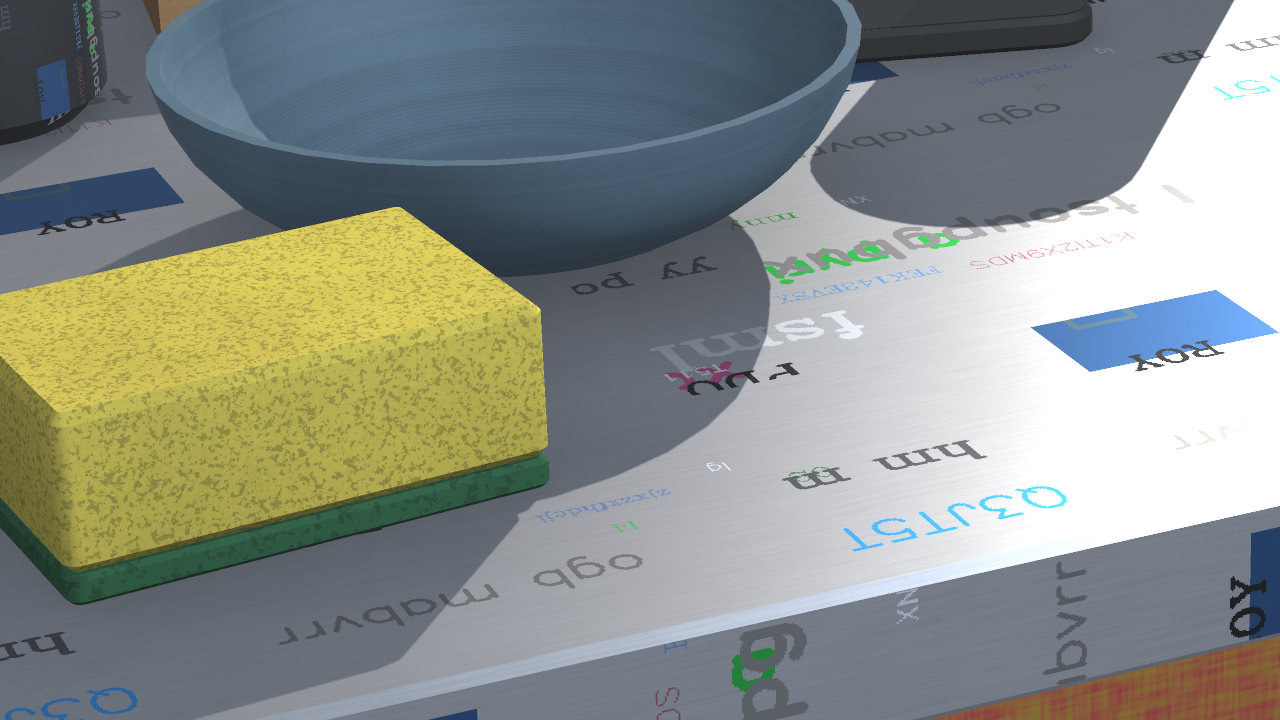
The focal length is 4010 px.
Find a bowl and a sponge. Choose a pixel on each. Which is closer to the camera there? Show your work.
Bowl: pixel (504, 109), depth: about 91.0 cm
Sponge: pixel (261, 402), depth: about 70.7 cm
Compare the depths: 70.7 < 91.0
Answer: sponge
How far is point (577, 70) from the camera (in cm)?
91.4
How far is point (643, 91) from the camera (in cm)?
90.6
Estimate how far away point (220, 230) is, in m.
0.870
